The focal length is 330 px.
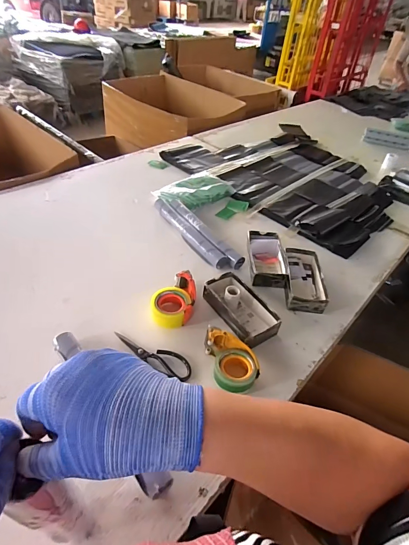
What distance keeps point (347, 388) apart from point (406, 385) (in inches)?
9.20

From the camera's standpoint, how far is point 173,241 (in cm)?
113.4

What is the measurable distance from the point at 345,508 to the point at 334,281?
891mm

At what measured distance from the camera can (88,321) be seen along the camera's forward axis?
91.5 centimetres

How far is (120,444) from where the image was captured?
0.208m

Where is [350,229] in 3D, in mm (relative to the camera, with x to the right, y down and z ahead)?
(568, -167, 1294)

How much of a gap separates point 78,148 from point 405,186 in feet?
5.205

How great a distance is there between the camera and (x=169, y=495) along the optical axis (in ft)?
1.926

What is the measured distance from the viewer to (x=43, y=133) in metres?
1.679

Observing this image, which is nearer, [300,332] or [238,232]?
[300,332]

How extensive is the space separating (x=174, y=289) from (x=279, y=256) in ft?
1.326

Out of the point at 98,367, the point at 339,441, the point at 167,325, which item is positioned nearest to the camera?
the point at 98,367

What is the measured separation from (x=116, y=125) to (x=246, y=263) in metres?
2.016

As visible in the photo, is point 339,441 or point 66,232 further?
point 66,232

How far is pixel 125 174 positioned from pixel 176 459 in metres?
1.389

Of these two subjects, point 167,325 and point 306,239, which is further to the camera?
point 306,239

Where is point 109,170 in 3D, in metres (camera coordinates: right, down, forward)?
(-0.416, -0.449, 1.461)

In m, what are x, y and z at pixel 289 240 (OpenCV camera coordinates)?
(0.306, -0.116, 1.199)

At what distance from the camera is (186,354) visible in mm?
814

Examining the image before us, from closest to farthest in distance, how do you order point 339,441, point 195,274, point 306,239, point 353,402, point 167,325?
point 339,441
point 167,325
point 195,274
point 306,239
point 353,402

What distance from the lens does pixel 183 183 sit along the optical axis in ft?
4.515

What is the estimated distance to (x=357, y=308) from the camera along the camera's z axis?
3.274 feet

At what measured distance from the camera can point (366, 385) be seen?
1485 mm
